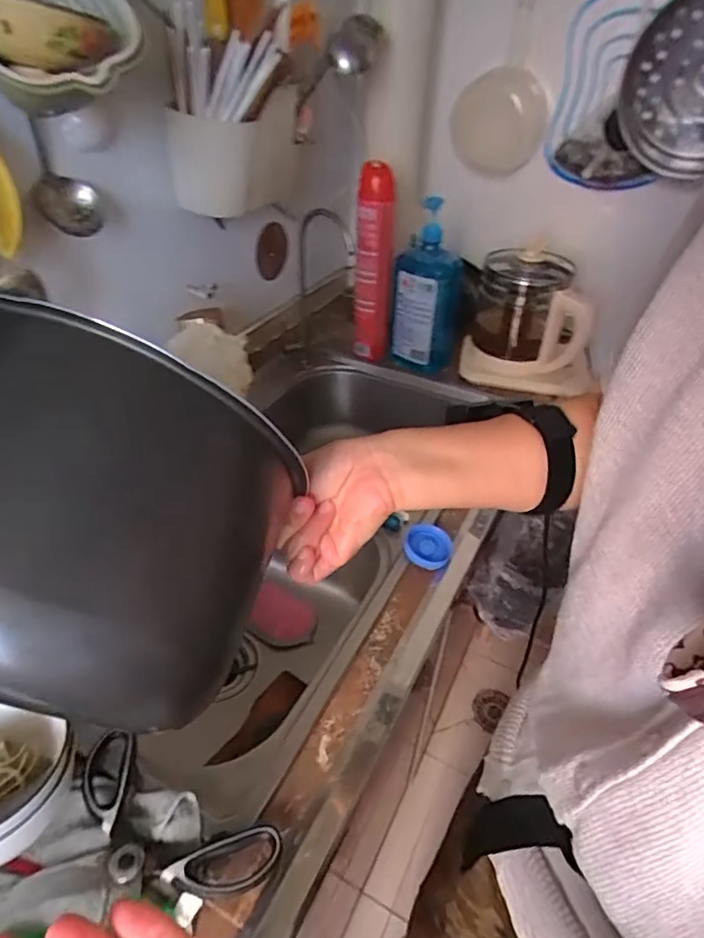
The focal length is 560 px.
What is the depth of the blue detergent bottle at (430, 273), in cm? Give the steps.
Endpoints: (434, 194), (422, 372)
Real span: about 31.6 cm
Apparent span = sqrt((434 - 422)^2 + (372 - 194)^2) = 178 px
Distance from the camera = focal length * real span / apparent span = 560 * 31.6 / 178 = 99.4 cm
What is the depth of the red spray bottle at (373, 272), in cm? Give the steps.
Endpoints: (377, 160), (371, 361)
Real span: about 35.2 cm
Apparent span = sqrt((377 - 371)^2 + (361 - 160)^2) = 201 px
Distance from the camera = focal length * real span / apparent span = 560 * 35.2 / 201 = 98.1 cm
